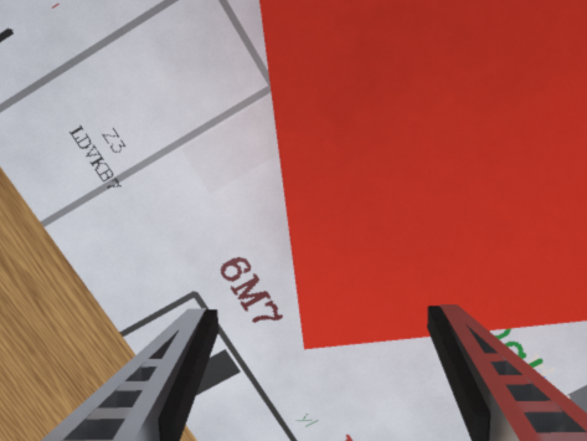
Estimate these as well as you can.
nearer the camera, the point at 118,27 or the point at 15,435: the point at 118,27
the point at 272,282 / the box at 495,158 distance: 156 mm
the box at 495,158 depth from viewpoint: 232 mm
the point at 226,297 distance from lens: 351 mm
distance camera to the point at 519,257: 241 mm
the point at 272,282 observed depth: 347 mm
